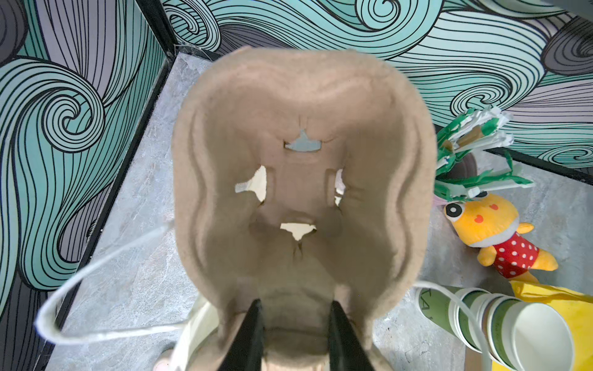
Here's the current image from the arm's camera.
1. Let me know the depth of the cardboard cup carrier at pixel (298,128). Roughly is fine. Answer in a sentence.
It's roughly 11 cm from the lens.
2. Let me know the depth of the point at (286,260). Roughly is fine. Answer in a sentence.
It's roughly 10 cm from the lens.
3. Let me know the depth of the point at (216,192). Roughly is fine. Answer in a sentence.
It's roughly 9 cm from the lens.
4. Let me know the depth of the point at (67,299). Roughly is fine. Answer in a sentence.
It's roughly 37 cm from the lens.
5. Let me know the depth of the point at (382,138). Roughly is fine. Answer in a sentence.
It's roughly 9 cm from the lens.
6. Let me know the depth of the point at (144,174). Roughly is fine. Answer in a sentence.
It's roughly 42 cm from the lens.
